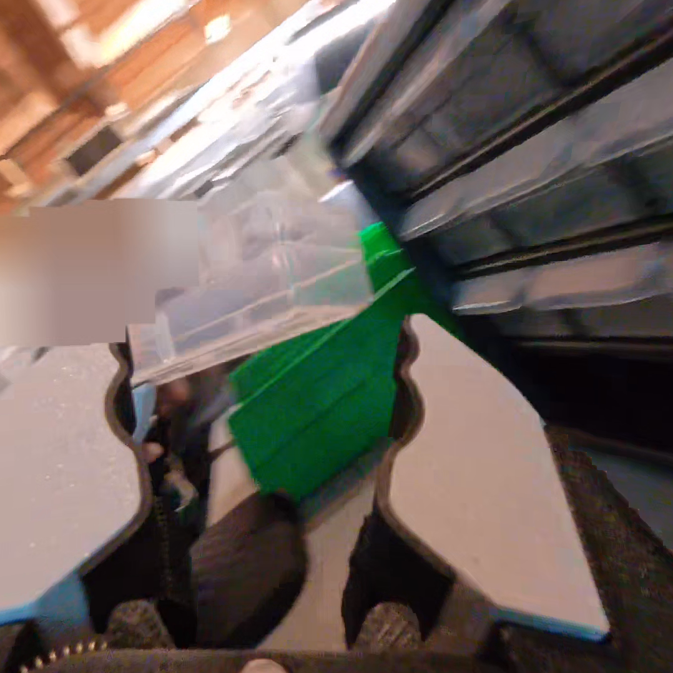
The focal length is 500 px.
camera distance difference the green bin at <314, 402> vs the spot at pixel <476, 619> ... 35 centimeters
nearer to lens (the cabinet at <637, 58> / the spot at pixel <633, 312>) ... the cabinet at <637, 58>
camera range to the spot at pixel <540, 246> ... 21 centimeters
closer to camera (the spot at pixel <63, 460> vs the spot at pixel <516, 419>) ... the spot at pixel <63, 460>
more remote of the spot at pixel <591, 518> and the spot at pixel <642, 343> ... the spot at pixel <642, 343>
